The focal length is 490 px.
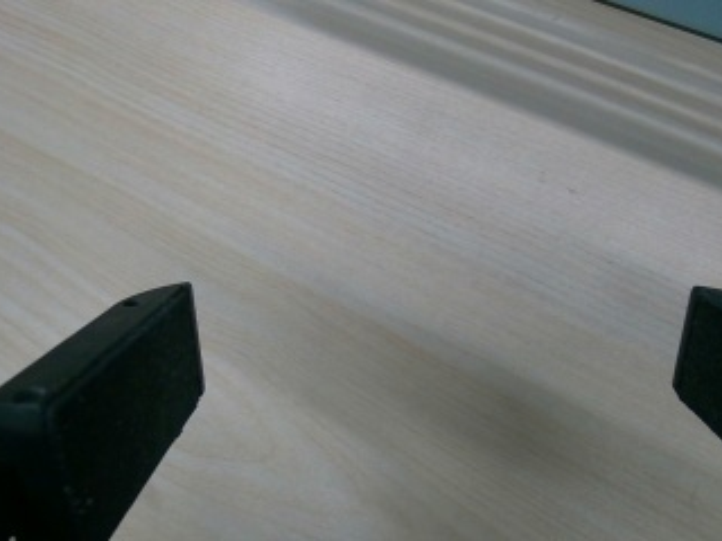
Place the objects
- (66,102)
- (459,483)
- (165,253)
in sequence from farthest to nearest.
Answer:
1. (66,102)
2. (165,253)
3. (459,483)

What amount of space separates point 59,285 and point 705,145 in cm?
21.1

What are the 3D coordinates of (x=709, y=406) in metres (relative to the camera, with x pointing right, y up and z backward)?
(0.061, -0.024, -0.081)

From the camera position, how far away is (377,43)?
0.168 metres

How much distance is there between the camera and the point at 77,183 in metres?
0.178

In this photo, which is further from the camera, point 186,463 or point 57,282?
point 57,282

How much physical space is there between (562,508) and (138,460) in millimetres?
107

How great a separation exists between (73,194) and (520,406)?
0.164 m

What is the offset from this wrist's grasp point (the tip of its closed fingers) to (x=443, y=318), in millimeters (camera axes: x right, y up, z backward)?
(8, -8, -32)

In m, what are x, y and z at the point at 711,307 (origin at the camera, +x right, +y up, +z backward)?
(0.060, -0.006, -0.079)

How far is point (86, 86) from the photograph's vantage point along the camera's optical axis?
0.187 metres

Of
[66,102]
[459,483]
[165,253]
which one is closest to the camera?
[459,483]

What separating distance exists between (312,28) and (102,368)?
0.148 meters

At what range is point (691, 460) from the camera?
0.405 ft

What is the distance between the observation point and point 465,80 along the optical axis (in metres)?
0.159

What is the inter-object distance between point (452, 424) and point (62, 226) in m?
0.146

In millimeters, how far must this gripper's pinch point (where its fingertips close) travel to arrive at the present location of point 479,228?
45

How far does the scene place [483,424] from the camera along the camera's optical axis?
13.5 centimetres

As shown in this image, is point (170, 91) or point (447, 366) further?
point (170, 91)

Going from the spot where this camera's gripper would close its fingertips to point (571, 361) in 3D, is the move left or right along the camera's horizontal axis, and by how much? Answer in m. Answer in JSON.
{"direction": "right", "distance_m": 0.043}

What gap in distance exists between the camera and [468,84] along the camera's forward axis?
0.159 meters

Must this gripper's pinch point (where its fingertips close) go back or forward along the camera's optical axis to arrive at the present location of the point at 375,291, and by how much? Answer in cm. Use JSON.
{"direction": "forward", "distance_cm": 3.8}

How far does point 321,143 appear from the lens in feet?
0.537

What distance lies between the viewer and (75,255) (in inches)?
6.75

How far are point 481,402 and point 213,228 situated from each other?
101mm

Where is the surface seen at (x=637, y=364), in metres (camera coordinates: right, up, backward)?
(0.077, -0.026, -0.131)
